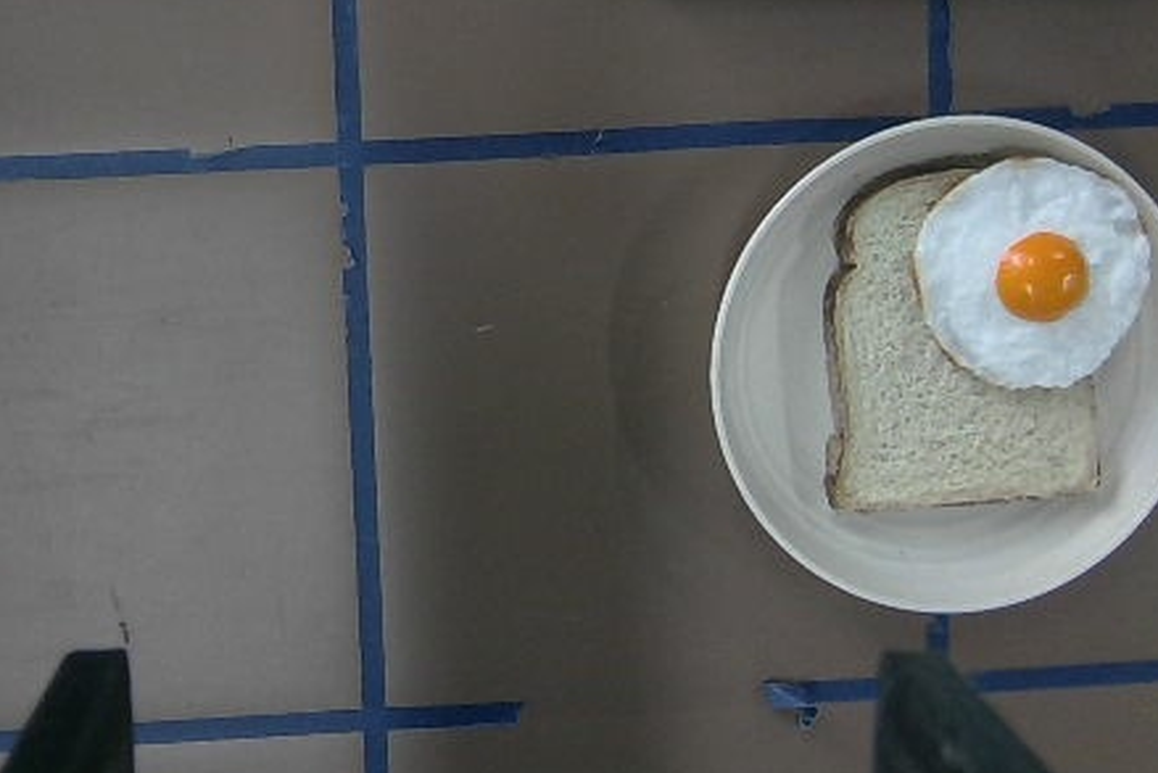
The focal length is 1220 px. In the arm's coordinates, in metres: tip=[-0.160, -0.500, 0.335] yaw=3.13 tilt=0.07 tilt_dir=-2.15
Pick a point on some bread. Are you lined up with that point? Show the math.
Bread: pixel (924, 433)
Going straight down, the gripper lands at: (406, 339)
Offset right in the image ≈ 0.206 m
Offset up in the image ≈ -0.042 m
Image right, in the arm's axes = (cos(yaw), sin(yaw)) = (cos(3.13), sin(3.13)) = (-1.000, 0.012)
Image up, in the arm's axes = (-sin(yaw), cos(yaw)) = (-0.012, -1.000)
Move = offset right × image right + offset up × image up = 0.206 × (-1.000, 0.012) + (-0.042) × (-0.012, -1.000) = (-0.205, 0.044) m
New position = tip + move = (-0.160, -0.500) + (-0.205, 0.044) = (-0.365, -0.456) m
Distance to move = √((-0.205)² + 0.044²) = 0.210 m
Lined up (within 0.02 m)? 0.210 ≥ 0.02, so no
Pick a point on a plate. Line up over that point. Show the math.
Plate: pixel (964, 555)
Going straight down, the gripper lands at: (406, 339)
Offset right in the image ≈ 0.227 m
Offset up in the image ≈ -0.095 m
Image right, in the arm's axes = (cos(yaw), sin(yaw)) = (cos(3.13), sin(3.13)) = (-1.000, 0.012)
Image up, in the arm's axes = (-sin(yaw), cos(yaw)) = (-0.012, -1.000)
Move = offset right × image right + offset up × image up = 0.227 × (-1.000, 0.012) + (-0.095) × (-0.012, -1.000) = (-0.226, 0.098) m
New position = tip + move = (-0.160, -0.500) + (-0.226, 0.098) = (-0.386, -0.402) m
Distance to move = √((-0.226)² + 0.098²) = 0.246 m
Already lined up (within 0.02 m)? 0.246 ≥ 0.02, so no
